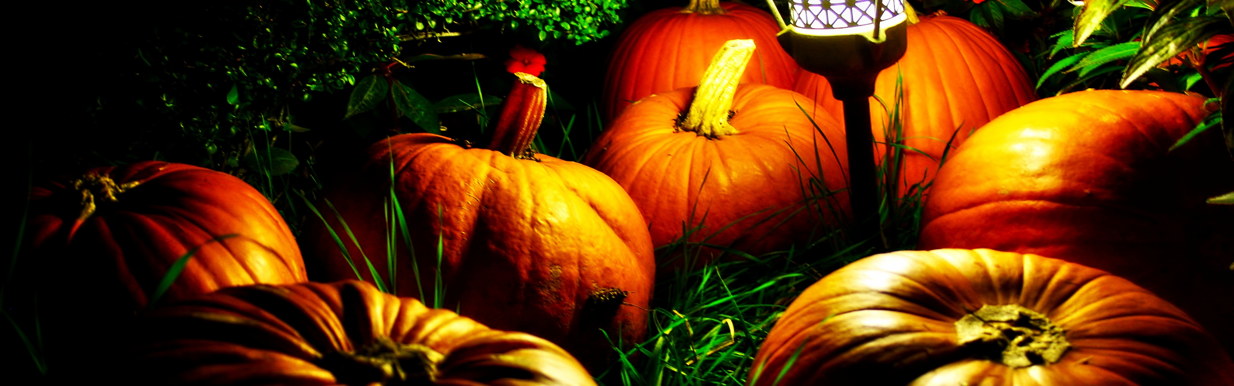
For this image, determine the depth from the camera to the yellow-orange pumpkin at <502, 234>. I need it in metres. 0.919 m
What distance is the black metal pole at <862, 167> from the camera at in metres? 1.121 m
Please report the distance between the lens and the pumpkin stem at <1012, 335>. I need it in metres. 0.753 m
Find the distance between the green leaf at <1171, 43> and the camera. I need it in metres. 0.797 m
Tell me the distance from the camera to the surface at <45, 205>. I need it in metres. 0.807 m
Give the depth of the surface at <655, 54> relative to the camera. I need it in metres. 1.448 m
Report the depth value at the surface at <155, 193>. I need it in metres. 0.842 m
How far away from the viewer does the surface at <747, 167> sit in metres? 1.149 m
